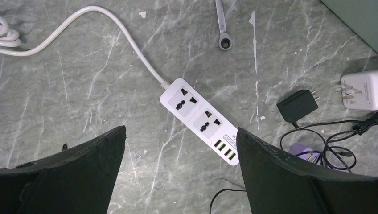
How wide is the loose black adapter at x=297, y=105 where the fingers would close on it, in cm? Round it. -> 4 cm.
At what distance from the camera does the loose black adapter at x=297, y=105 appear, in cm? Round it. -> 30 cm.
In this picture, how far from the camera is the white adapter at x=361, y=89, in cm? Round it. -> 29 cm.
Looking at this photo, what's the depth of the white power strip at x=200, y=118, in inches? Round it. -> 11 in.
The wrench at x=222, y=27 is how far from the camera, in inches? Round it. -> 12 in.
